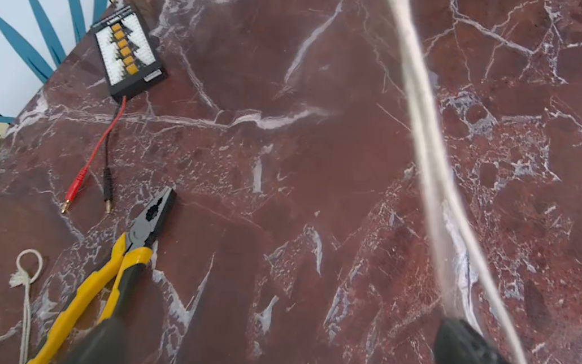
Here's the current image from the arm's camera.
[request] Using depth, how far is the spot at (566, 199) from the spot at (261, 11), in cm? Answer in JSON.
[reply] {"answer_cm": 36.4}
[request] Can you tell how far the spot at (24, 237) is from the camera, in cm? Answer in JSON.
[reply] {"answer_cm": 38.9}
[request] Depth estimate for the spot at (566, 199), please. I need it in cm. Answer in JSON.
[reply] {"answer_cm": 30.5}
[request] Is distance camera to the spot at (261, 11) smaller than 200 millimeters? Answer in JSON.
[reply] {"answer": false}
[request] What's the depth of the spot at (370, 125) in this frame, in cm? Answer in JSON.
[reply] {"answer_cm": 36.4}
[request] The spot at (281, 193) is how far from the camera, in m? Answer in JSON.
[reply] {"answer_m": 0.354}
